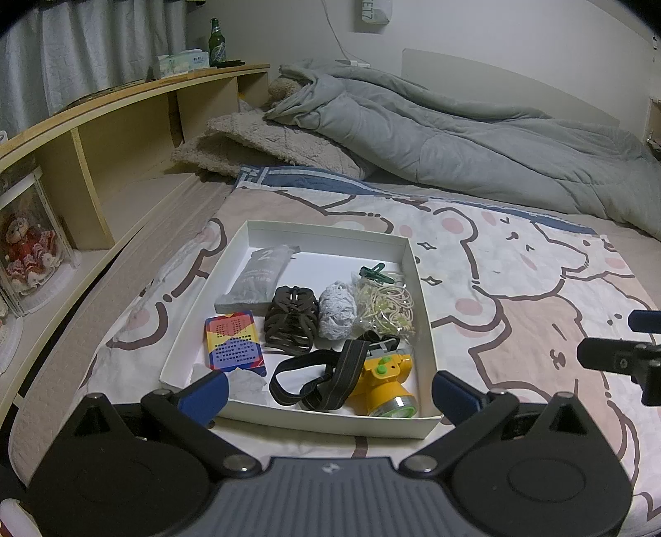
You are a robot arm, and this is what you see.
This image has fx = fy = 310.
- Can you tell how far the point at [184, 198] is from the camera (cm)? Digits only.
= 66.6
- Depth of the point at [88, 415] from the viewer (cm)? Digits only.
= 6.7
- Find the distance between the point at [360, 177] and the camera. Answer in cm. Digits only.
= 78.7
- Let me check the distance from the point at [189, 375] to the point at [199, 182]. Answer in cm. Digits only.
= 61.0
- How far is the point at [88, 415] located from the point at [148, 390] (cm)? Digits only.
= 25.4
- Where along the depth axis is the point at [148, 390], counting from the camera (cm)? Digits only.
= 28.1
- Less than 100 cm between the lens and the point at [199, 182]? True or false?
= True.
